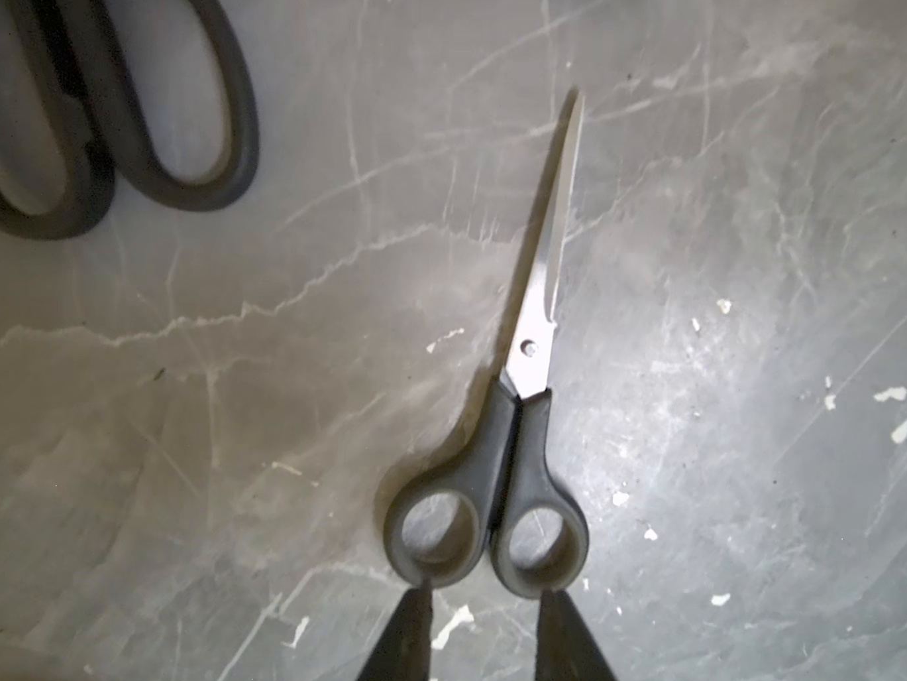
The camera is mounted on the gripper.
- You're looking through the wrist camera. How would you move to aim straight at the scissors at x=67, y=31?
- 90 mm left, 105 mm up.
- Does the TCP fall short of the scissors at x=67, y=31 after 130 mm along its heading?
- No.
